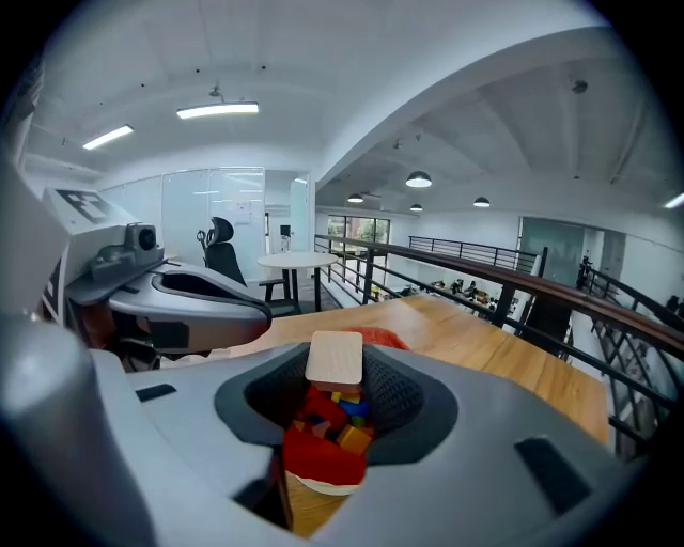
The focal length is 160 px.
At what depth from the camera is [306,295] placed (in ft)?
10.094

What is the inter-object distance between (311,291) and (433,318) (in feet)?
9.235

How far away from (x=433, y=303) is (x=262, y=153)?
12.490 feet

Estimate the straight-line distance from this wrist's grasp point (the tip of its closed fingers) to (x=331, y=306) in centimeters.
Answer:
242.7

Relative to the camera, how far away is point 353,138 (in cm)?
170.7

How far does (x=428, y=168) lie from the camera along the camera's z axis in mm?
4515

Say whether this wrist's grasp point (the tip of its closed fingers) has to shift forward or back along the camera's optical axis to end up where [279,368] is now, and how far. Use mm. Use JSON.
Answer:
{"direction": "back", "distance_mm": 41}

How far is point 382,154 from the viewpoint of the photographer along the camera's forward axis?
4070 millimetres

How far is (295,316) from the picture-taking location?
25.80 inches

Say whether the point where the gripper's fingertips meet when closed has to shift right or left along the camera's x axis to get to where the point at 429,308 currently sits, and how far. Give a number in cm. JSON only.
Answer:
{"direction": "right", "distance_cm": 46.9}

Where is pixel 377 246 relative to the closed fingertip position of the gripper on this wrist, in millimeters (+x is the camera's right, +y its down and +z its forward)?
(400, -279, 1474)

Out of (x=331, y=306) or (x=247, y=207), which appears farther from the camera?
(x=247, y=207)

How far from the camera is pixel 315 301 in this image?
2.363 m

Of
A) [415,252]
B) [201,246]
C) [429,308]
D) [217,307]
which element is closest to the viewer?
[217,307]

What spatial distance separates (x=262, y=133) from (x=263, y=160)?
621 mm

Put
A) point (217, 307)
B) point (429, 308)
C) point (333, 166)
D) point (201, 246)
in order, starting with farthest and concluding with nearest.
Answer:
point (201, 246) → point (333, 166) → point (429, 308) → point (217, 307)

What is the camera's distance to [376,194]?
5817 mm

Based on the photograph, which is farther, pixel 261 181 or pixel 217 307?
pixel 261 181

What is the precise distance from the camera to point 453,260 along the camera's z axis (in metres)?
0.844

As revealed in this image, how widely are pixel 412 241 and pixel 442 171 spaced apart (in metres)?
3.697

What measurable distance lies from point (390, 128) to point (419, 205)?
238.23 inches

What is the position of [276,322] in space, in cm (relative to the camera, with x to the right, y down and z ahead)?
(-25.2, 21.7, 61.2)

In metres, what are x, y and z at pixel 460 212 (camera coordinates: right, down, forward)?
(4.968, -2.321, 5.487)

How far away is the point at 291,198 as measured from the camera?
156.64 inches

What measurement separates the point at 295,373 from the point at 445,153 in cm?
556.0

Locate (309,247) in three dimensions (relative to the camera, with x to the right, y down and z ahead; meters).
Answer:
(-0.681, -0.500, 3.699)

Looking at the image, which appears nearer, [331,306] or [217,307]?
[217,307]
